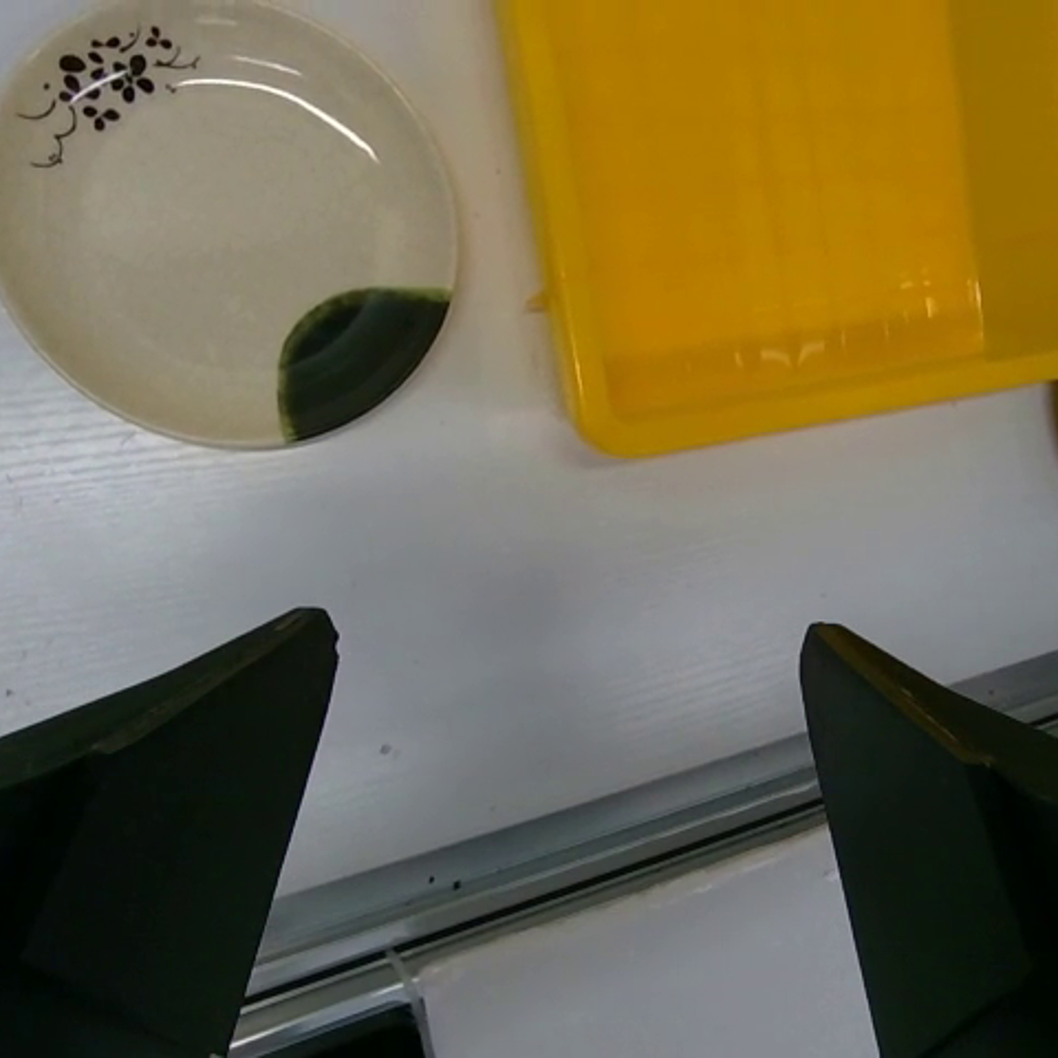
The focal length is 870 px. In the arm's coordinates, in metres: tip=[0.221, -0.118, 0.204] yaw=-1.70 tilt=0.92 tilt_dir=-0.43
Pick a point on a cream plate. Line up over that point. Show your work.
Cream plate: at (212, 221)
Where the gripper would land: (400, 568)
Error right in the image ≈ -0.066 m
Error up in the image ≈ 0.122 m
Image right, in the arm's axes = (cos(yaw), sin(yaw)) = (cos(-1.70), sin(-1.70)) = (-0.129, -0.992)
Image up, in the arm's axes = (-sin(yaw), cos(yaw)) = (0.992, -0.129)
Move = error right × image right + error up × image up = -0.066 × (-0.129, -0.992) + 0.122 × (0.992, -0.129) = (0.130, 0.050) m
New position = tip + move = (0.221, -0.118) + (0.130, 0.050) = (0.351, -0.068) m
Distance to move = √(0.130² + 0.050²) = 0.139 m
Lined up to begin with (within 0.02 m)? 0.139 ≥ 0.02, so no
